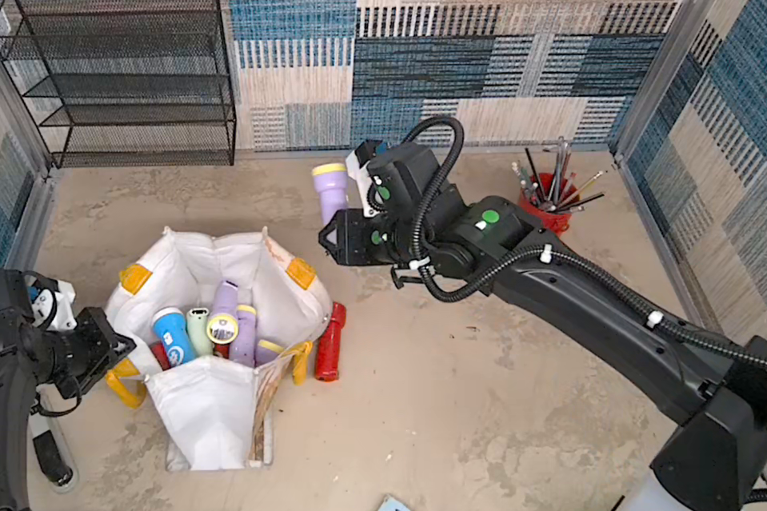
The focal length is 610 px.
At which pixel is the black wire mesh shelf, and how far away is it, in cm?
(105, 84), 113.2 cm
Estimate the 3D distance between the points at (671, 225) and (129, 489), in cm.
102.5
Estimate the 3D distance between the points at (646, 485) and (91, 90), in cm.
104.8
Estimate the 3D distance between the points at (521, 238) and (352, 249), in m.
0.20
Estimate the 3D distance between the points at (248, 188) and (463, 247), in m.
0.69
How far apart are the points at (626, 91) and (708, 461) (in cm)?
90.1
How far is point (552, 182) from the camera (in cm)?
103.6
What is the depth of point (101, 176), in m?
1.20
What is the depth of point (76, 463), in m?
0.85
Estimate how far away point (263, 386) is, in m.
0.80
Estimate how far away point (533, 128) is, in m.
1.24
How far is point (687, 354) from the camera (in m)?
0.46
